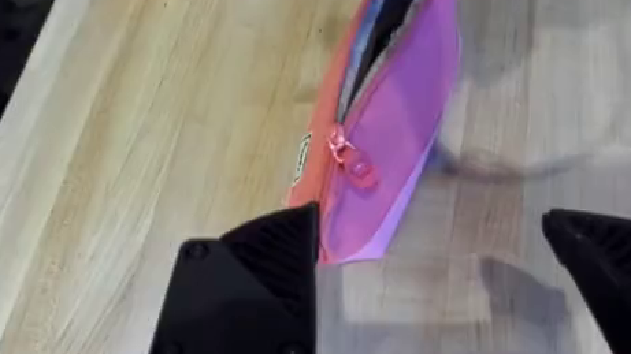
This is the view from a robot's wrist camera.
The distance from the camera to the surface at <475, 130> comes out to 14.9 inches.
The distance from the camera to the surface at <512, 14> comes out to 16.2 inches.
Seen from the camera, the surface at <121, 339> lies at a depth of 14.3 inches.
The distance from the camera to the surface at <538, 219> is 13.6 inches.
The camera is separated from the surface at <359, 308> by 13.5 inches.
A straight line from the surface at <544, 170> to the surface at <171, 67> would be 12.6 inches long.
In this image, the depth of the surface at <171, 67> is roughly 17.7 inches.
